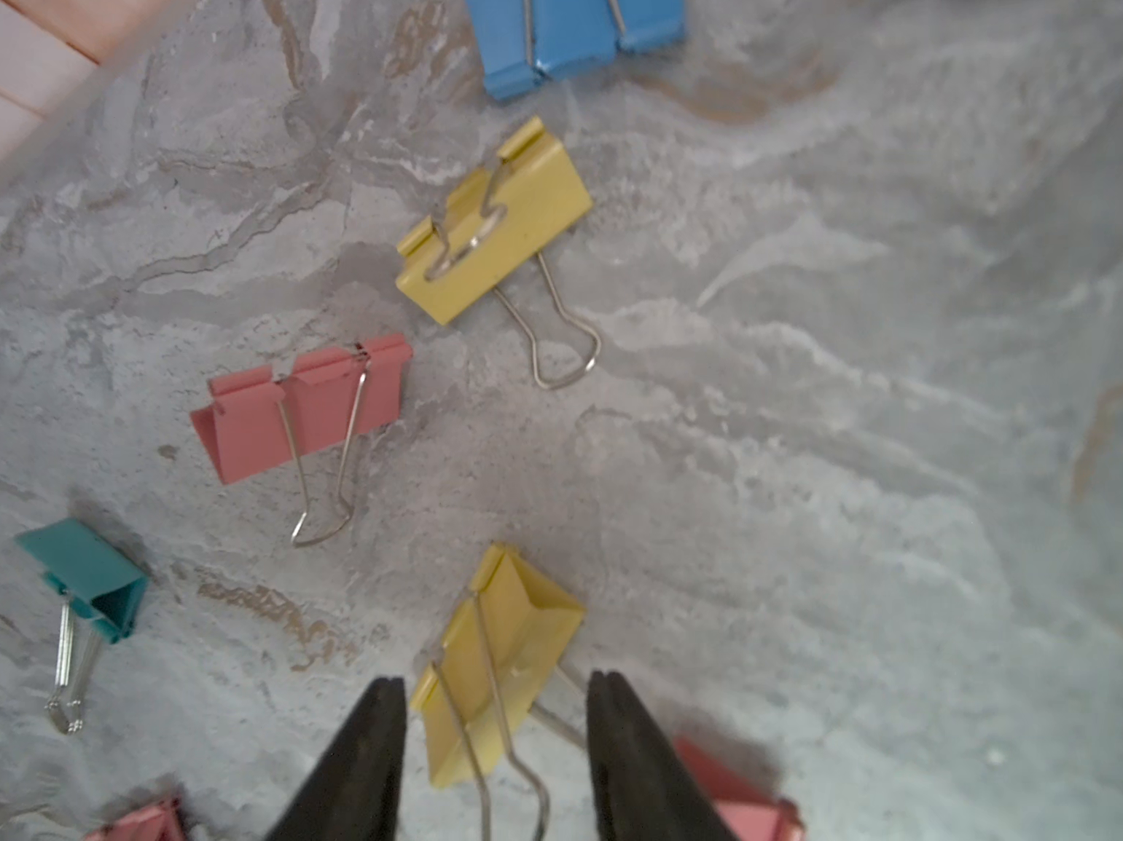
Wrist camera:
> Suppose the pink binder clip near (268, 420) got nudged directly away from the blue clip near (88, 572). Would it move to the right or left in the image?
right
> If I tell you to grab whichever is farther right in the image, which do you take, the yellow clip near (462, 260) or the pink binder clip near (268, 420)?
the yellow clip
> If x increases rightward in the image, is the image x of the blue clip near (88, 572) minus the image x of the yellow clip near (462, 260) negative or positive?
negative
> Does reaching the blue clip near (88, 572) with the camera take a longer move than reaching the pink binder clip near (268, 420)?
yes
